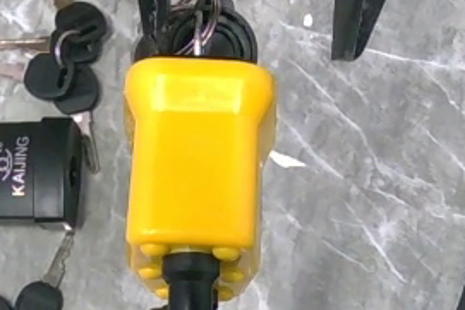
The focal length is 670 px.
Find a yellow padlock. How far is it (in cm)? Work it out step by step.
Position in the image: (201, 115)
Edges: (131, 178), (259, 178)
Span in the image = 259 − 131 = 128 px
Real span ≈ 2.2 cm
Distance = focal length × real span ÷ span in the image = 670 × 2.2 ÷ 128 = 11.5 cm
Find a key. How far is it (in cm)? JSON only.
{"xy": [42, 297], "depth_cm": 34.6}
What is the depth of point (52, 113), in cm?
37.4
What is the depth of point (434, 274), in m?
0.358
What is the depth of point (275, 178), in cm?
36.8
